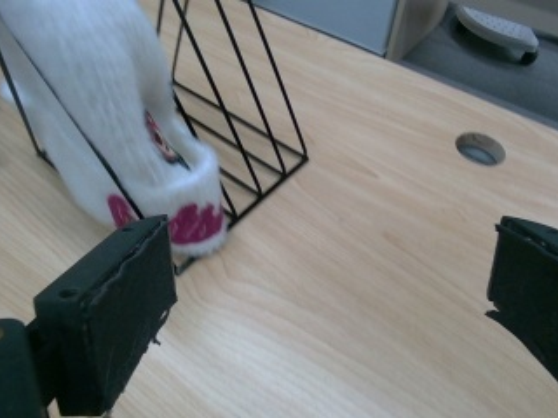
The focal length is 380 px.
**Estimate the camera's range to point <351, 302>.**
Along the camera's viewing axis, point <351, 302> is 10.6 inches out.

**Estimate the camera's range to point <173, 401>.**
Along the camera's viewing axis, point <173, 401> is 9.0 inches out.

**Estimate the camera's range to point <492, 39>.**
Along the camera's viewing axis, point <492, 39> is 60.4 inches out.

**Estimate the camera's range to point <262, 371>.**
Along the camera's viewing axis, point <262, 371> is 9.5 inches out.

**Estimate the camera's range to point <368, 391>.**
Along the camera's viewing axis, point <368, 391> is 9.2 inches out.

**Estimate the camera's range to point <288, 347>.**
Along the camera's viewing axis, point <288, 347> is 9.8 inches out.

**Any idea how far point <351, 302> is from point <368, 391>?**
In the real scene, point <351, 302> and point <368, 391> are separated by 2.3 inches, point to point.

